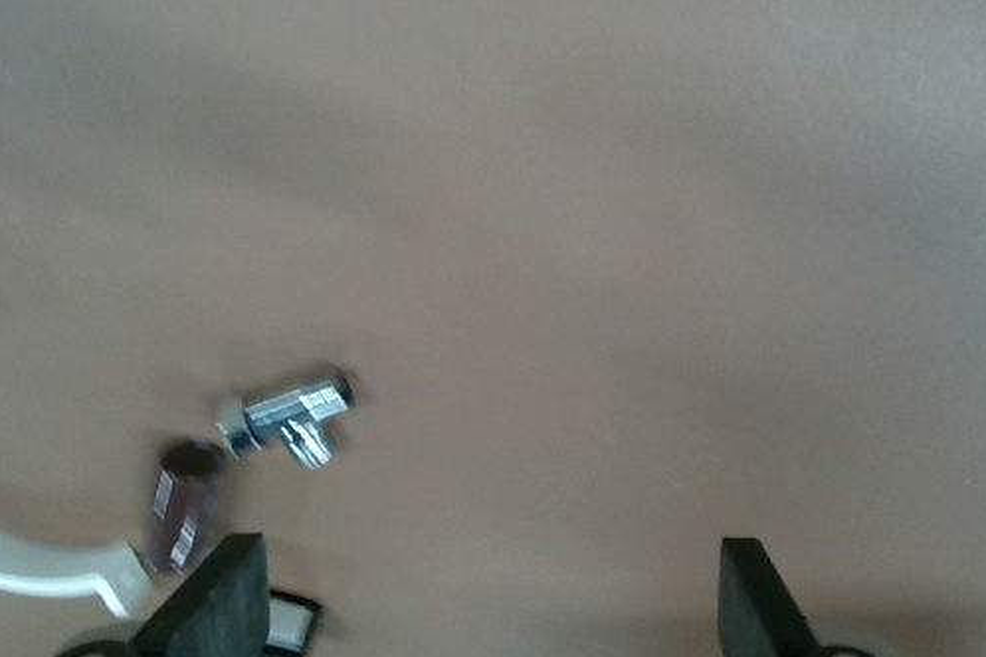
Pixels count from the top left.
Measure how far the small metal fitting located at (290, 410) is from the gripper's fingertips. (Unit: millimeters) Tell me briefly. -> 209 mm from the fingertips.
